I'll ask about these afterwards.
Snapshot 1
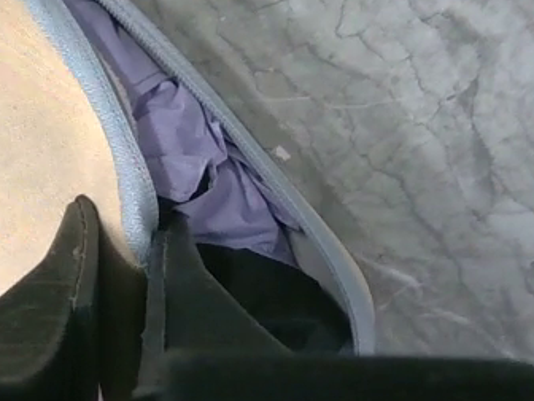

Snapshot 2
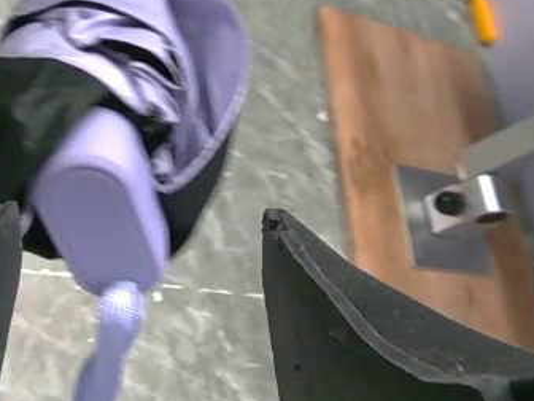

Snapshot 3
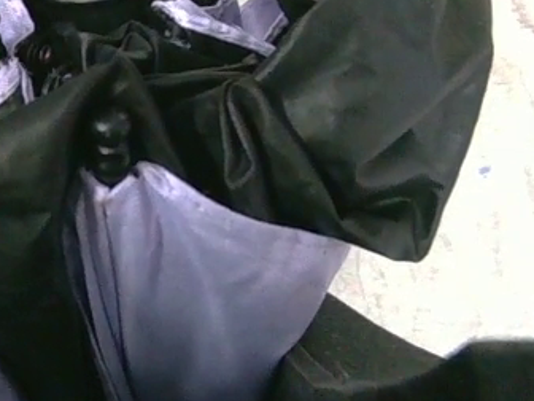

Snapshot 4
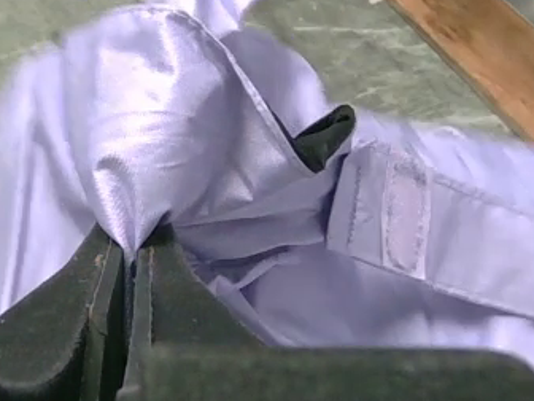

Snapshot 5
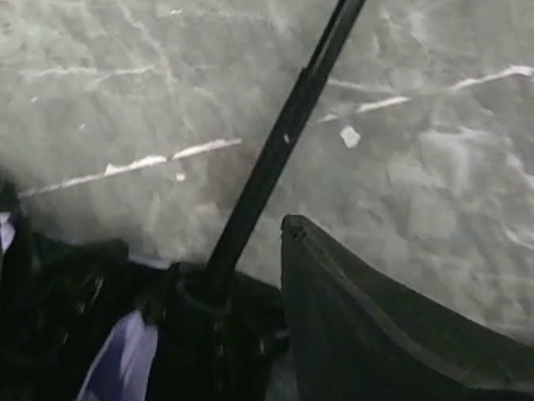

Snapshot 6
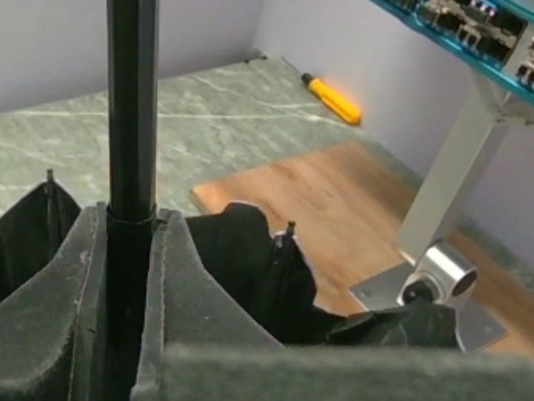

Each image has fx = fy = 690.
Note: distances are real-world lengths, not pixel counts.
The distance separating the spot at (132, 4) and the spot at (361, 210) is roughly 64 cm.
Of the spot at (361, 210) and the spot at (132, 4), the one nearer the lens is the spot at (132, 4).
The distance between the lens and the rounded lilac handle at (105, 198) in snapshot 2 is 17 cm.
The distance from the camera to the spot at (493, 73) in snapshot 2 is 86 cm.
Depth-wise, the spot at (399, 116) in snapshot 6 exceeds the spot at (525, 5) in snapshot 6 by 45 cm.
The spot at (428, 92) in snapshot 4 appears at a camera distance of 53 cm.
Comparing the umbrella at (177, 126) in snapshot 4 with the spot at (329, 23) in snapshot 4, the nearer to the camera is the umbrella at (177, 126) in snapshot 4.
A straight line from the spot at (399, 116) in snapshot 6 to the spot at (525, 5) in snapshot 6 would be 45 cm long.
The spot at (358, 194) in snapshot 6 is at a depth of 74 cm.
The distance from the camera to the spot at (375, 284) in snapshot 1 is 19 cm.
